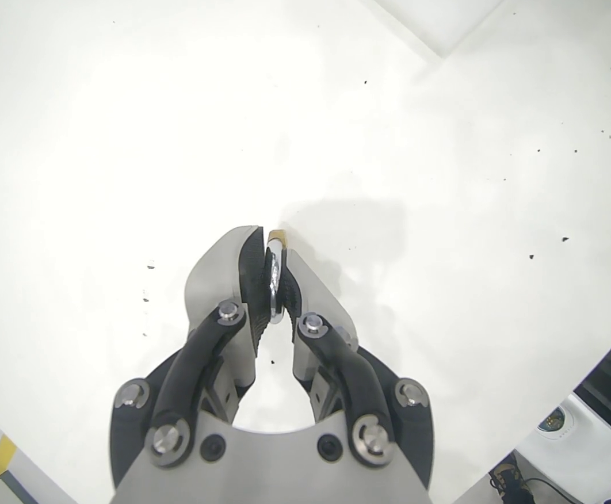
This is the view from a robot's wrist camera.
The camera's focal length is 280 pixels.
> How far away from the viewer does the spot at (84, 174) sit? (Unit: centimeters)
around 17.2 centimeters
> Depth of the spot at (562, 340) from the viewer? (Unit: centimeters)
around 16.8 centimeters
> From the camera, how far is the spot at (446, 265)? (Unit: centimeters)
around 16.6 centimeters
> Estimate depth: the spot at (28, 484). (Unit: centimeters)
around 110.8 centimeters
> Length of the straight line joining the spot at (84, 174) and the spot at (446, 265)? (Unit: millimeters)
around 242 millimeters
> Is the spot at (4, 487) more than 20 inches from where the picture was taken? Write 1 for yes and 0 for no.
1
